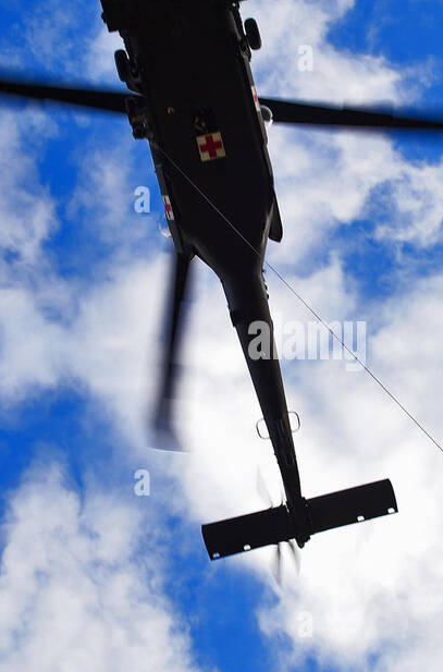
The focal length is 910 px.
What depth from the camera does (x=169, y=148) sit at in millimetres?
10309

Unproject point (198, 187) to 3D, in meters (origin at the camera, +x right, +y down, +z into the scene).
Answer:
(-0.25, -1.65, 10.42)

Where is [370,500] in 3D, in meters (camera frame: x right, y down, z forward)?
(1.78, 1.96, 10.69)

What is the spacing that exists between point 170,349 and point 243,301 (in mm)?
1101

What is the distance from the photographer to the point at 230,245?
35.1 ft

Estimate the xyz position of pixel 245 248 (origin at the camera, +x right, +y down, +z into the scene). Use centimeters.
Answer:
(29, -101, 1074)

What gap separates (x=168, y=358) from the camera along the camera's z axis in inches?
440

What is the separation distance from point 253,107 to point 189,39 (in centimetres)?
96

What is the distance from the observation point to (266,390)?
35.5 ft

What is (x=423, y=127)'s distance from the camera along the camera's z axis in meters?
10.2

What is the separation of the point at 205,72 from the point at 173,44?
438 mm

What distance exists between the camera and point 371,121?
34.3 feet

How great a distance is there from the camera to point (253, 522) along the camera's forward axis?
10375mm

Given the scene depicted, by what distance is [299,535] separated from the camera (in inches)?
412

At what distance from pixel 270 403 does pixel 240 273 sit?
157 cm

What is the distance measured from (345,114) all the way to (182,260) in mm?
2598

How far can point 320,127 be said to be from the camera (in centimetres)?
1092

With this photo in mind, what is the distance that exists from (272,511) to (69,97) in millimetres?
5242
